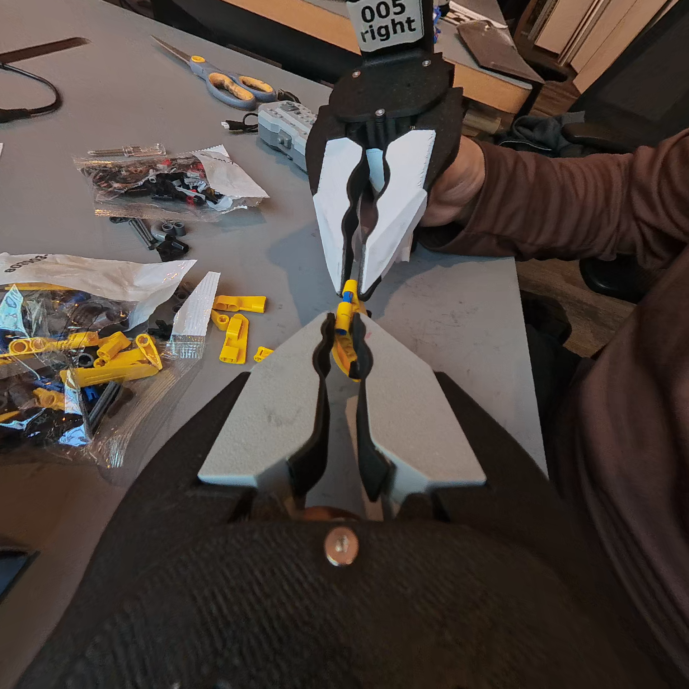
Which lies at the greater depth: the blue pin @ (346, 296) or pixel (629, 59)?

Pixel (629, 59)

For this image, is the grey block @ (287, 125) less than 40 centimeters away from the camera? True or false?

True

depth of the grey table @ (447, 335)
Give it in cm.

23.6 centimeters

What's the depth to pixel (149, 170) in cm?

24.2 centimeters

